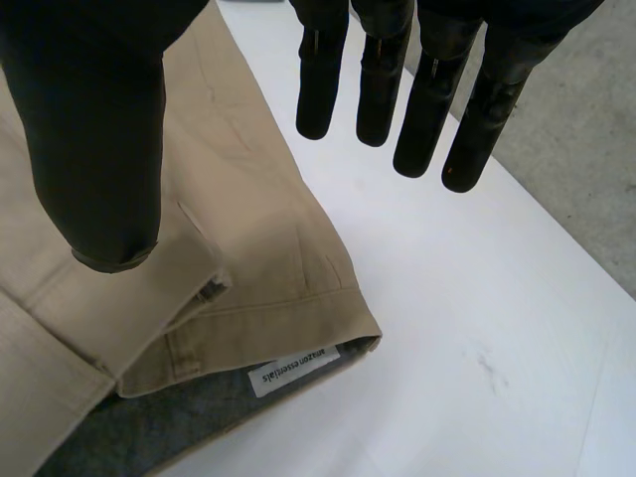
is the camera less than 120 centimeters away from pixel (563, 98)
Yep

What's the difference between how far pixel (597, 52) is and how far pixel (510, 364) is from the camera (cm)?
15.5 centimeters

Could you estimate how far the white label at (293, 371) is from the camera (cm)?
26.4 centimeters

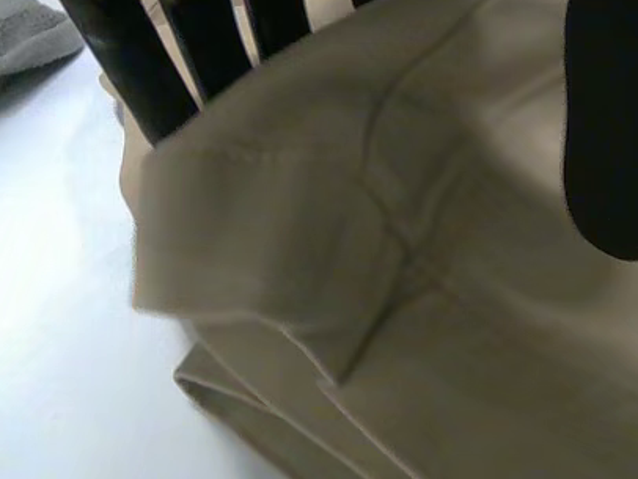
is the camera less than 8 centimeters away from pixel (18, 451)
Nope

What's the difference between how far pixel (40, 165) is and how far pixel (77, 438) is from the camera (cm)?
12.1 centimeters

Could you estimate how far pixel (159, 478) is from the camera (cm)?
17.2 centimeters

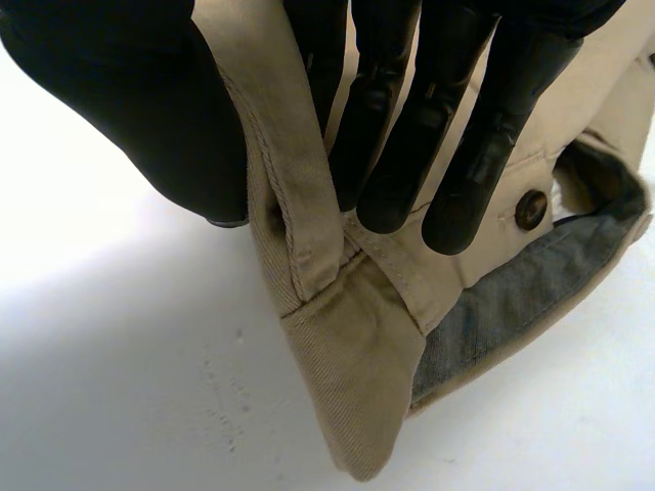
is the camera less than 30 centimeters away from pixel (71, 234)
Yep

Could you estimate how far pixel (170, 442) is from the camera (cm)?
18.4 centimeters

